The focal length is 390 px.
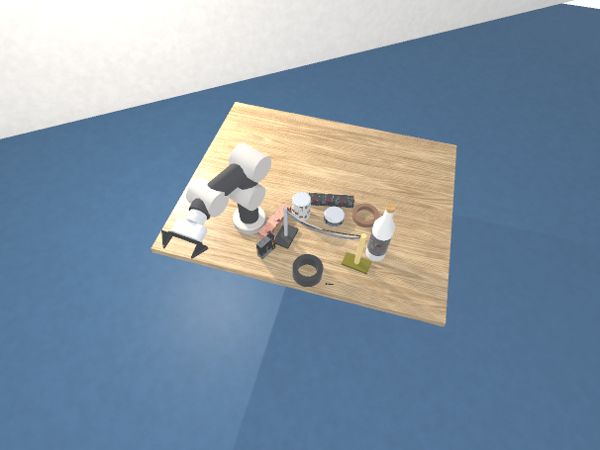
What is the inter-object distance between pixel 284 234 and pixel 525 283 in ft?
5.703

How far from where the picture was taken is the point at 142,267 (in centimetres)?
246.2

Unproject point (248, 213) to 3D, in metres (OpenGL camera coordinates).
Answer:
(-0.200, 0.046, -1.516)

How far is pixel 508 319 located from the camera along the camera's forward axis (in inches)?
90.78

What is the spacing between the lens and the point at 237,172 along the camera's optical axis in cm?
135.8

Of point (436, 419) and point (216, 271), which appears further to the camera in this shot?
point (216, 271)

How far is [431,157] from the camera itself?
6.085 feet

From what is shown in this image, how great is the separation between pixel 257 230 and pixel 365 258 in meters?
0.442

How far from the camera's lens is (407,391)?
2.071 m

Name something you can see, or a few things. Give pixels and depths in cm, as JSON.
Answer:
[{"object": "box", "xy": [265, 245], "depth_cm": 147.6}]

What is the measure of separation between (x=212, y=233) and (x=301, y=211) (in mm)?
370

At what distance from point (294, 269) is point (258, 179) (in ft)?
1.155

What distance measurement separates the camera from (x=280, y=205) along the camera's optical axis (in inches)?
64.25

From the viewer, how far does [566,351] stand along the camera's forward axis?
7.232 feet

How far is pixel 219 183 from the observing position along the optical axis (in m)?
1.363

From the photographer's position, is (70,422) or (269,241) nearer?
(269,241)

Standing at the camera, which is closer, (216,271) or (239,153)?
(239,153)

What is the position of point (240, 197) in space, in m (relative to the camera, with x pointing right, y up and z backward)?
(-0.217, 0.100, -1.426)
